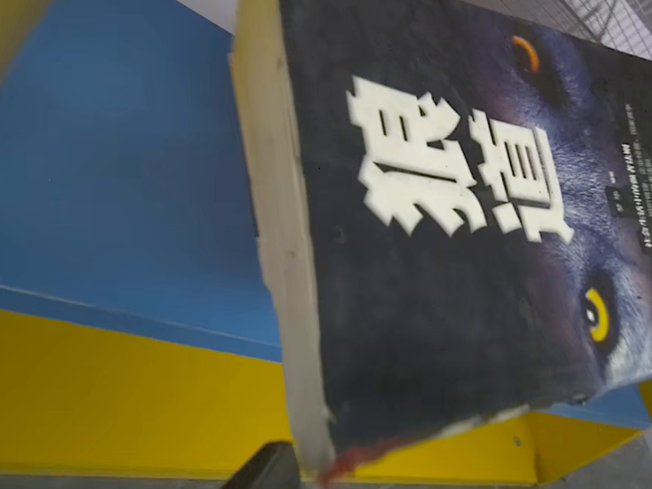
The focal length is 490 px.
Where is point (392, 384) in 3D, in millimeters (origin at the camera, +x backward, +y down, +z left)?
(-117, 30, -16)

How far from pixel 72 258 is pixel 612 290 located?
0.629ft

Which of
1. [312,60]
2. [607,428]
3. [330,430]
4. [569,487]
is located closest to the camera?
[330,430]

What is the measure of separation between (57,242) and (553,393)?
174 millimetres

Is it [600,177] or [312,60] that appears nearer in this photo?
[312,60]

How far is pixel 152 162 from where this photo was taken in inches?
9.81

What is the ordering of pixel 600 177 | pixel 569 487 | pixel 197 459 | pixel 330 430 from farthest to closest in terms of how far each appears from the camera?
pixel 569 487, pixel 197 459, pixel 600 177, pixel 330 430

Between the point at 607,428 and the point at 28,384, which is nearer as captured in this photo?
the point at 28,384

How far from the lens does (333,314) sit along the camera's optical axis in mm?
117

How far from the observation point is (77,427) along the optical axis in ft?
1.043

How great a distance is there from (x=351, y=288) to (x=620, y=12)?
569 millimetres

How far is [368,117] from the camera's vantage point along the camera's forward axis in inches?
5.35

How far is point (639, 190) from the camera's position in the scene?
18.7cm

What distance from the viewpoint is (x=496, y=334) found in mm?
133

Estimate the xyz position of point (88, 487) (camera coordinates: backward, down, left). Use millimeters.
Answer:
(-317, 115, 113)

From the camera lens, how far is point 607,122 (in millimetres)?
188

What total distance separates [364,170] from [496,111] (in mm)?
61

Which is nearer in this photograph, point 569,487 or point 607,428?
point 607,428

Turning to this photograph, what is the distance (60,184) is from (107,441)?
157 mm

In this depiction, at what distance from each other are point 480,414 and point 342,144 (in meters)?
0.074

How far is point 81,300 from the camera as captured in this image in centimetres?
20.1

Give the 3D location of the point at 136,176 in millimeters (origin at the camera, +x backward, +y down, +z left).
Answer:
(-240, -28, 75)

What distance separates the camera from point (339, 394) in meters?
0.112
